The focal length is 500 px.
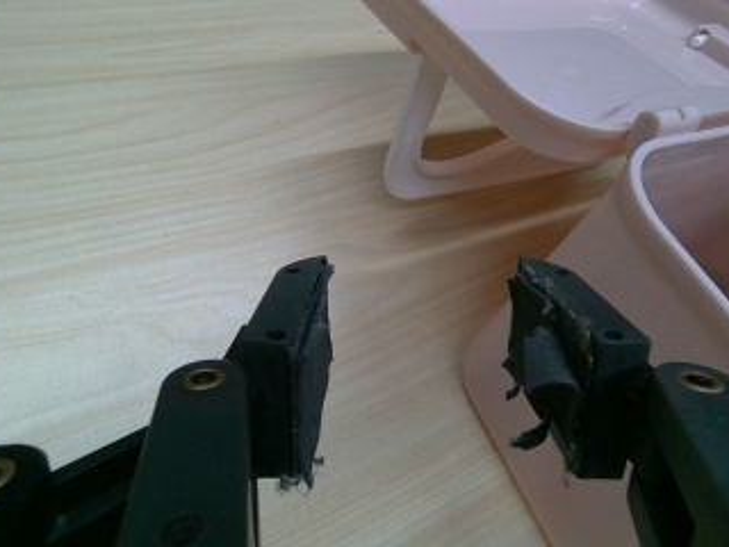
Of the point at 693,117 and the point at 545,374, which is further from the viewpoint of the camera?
the point at 693,117

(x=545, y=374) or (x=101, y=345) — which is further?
(x=101, y=345)

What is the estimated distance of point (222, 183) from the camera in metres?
0.25

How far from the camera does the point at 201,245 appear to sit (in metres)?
0.23

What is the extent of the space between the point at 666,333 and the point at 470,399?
11.2 cm

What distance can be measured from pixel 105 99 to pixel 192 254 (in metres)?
0.11

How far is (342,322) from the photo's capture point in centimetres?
22.7

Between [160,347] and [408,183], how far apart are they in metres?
0.13

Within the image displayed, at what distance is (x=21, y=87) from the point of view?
25.6cm

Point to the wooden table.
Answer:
(69, 172)

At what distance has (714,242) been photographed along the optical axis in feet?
0.91

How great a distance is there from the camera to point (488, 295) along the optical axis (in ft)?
0.84

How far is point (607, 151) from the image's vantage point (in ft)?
0.49

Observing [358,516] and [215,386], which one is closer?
[215,386]

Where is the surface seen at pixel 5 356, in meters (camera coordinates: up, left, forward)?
(-0.031, 0.133, 0.186)

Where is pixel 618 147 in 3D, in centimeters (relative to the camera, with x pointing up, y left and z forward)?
(3.8, -7.7, 14.7)

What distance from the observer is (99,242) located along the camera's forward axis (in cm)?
22.0

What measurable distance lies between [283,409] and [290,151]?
22.1cm
